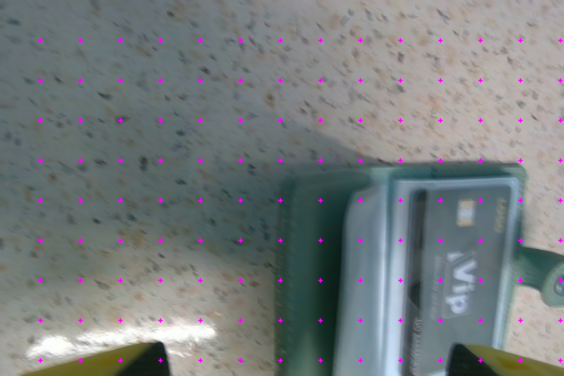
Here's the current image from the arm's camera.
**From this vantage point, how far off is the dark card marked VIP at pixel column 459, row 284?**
16.4 cm.

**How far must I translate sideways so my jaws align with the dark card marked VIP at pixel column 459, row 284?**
6.8 cm to the right.

